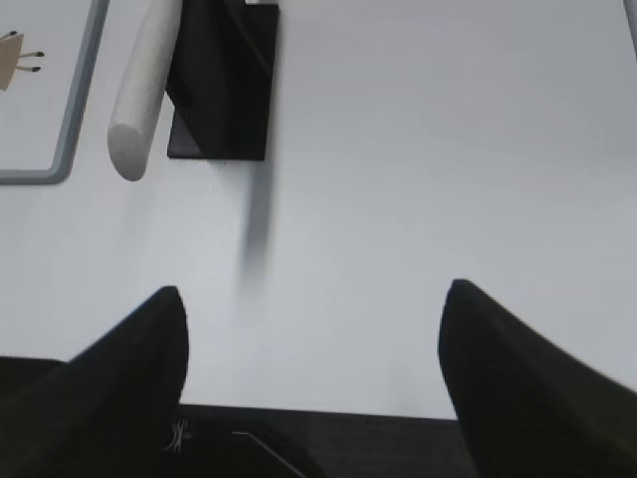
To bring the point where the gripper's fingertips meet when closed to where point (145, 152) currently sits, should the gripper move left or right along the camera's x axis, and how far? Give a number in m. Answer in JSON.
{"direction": "left", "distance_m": 0.087}

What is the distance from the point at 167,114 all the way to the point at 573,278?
0.348 metres

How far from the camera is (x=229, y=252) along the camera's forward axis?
0.376 meters

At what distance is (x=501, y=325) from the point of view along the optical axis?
0.095m

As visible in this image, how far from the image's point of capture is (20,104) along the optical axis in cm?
42.2

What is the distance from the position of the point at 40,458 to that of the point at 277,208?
33.0 cm

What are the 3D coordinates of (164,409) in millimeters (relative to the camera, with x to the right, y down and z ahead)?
(-33, 40, 104)

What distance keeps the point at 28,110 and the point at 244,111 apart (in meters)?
0.184

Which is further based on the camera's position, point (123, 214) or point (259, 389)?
point (123, 214)

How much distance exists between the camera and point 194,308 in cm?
36.2

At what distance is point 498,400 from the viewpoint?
3.53 inches

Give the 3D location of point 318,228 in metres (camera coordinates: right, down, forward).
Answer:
(-0.001, 0.006, 0.380)

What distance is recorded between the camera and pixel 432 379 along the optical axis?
1.115ft

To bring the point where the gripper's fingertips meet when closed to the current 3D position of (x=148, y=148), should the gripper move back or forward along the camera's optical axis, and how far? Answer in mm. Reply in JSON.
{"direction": "forward", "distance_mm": 130}

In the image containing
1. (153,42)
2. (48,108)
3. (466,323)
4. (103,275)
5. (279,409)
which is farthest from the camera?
(48,108)

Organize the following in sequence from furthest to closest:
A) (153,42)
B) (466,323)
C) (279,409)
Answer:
(279,409) > (153,42) > (466,323)

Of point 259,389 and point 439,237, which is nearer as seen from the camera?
point 259,389

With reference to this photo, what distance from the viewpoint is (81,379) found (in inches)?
3.08

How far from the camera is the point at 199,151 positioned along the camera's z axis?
1.313 ft

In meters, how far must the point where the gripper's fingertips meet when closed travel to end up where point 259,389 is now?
0.242

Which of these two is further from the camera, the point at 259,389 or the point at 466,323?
the point at 259,389

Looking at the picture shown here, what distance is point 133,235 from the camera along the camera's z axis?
0.383 metres

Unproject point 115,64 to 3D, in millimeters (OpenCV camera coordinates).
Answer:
(-183, -140, 439)

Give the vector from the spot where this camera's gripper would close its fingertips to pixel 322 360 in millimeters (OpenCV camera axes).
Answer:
(3, 74, 225)

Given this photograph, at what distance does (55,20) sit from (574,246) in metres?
0.487

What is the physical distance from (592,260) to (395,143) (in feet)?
0.564

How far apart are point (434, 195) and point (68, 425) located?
34.6cm
